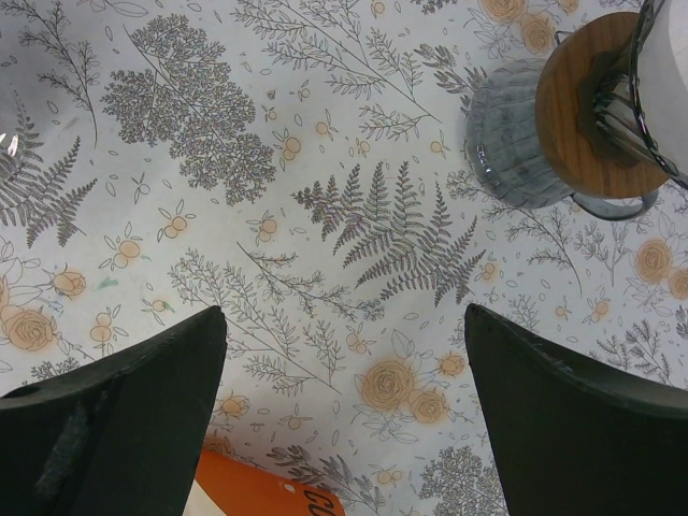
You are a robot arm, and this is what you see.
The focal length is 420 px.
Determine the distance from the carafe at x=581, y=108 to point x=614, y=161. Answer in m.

0.035

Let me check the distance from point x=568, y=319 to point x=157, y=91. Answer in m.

0.366

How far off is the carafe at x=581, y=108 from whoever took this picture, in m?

0.225

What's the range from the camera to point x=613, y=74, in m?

0.206

